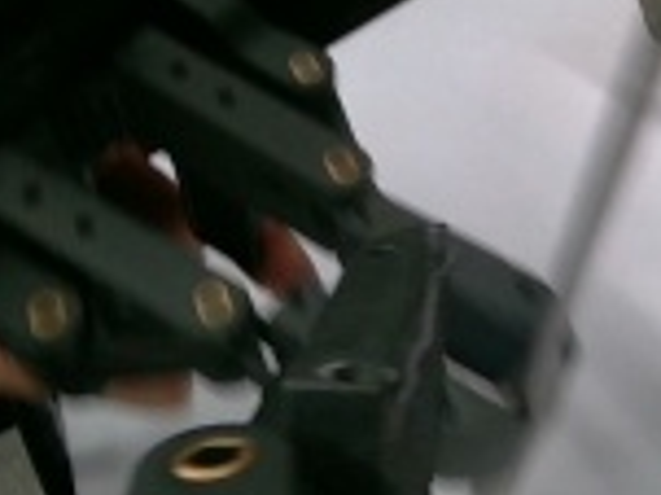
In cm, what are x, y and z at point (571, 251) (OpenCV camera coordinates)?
(7.6, 0.1, 29.3)

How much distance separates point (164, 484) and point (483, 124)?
0.315 meters

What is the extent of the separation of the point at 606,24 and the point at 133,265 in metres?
0.289

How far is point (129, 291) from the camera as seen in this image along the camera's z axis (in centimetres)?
15.0

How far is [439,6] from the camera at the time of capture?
0.470 m

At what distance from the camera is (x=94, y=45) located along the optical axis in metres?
0.179

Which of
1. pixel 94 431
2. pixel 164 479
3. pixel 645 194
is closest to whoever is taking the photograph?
pixel 164 479

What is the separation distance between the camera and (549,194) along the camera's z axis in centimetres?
32.0

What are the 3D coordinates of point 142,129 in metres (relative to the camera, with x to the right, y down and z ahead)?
(-0.033, -0.022, 0.183)

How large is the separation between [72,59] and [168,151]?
0.074ft

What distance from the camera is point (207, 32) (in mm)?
180

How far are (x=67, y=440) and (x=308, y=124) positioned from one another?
8.83 inches

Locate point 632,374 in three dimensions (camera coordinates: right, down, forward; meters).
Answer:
(0.082, 0.034, 0.247)

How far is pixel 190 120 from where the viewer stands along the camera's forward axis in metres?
0.172

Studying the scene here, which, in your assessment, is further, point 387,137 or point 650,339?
point 387,137

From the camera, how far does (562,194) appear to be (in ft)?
1.037

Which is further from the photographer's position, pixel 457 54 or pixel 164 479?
pixel 457 54

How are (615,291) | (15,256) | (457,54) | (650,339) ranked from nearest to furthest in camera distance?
(15,256), (650,339), (615,291), (457,54)

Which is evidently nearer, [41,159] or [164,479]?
[164,479]

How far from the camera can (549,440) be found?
0.247 metres

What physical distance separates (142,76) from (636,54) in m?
0.241

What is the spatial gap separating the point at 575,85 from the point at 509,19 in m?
0.078

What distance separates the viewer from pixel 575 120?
1.130ft
